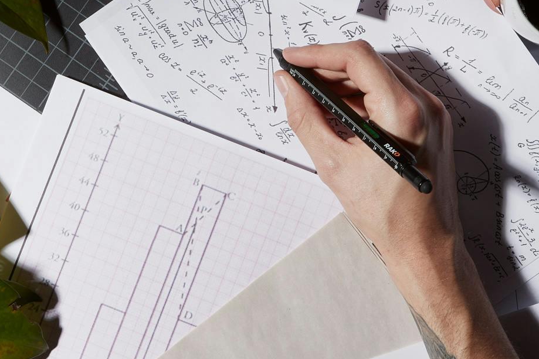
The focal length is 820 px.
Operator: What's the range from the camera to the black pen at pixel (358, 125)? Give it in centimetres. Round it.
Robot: 42
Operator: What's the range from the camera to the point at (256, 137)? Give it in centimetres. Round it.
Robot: 49
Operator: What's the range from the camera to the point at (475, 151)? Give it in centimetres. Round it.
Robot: 48
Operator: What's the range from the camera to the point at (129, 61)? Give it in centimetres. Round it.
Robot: 49
